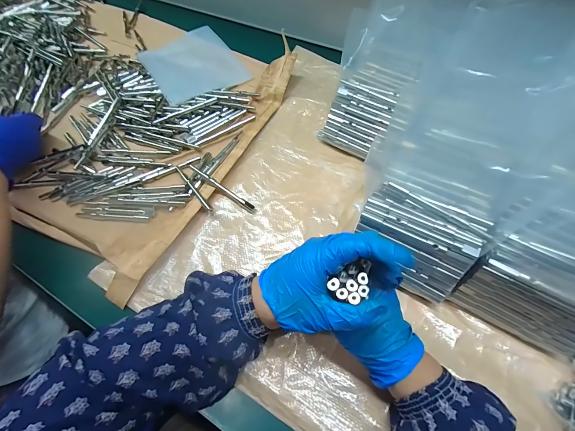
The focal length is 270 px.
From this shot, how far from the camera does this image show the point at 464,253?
0.858 ft

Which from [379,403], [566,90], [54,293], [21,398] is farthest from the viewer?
[54,293]

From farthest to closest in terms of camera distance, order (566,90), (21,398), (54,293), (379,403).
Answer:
(54,293)
(566,90)
(379,403)
(21,398)

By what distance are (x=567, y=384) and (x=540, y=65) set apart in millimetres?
349

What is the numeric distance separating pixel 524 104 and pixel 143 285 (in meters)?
0.509

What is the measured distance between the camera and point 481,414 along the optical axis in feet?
0.709

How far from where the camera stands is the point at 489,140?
0.323 m

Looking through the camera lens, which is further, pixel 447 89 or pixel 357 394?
pixel 447 89

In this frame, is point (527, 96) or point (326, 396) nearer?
point (326, 396)

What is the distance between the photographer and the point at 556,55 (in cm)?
31.8

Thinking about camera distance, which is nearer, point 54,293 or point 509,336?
point 509,336

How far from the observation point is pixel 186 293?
0.268 metres

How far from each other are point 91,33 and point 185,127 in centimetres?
41.3

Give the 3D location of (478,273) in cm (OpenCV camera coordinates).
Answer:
(19.0, 5.8, 27.2)

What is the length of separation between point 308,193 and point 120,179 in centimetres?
29.2

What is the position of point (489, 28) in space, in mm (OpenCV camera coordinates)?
(240, -223, 326)

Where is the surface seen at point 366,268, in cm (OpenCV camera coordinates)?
(6.8, 4.5, 23.5)

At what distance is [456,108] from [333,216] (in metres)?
0.205

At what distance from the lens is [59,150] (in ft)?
1.512

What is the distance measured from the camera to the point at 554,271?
0.249 metres

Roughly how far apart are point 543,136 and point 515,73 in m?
0.086

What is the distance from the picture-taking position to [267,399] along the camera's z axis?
27.7 centimetres

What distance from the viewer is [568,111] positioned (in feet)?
1.010
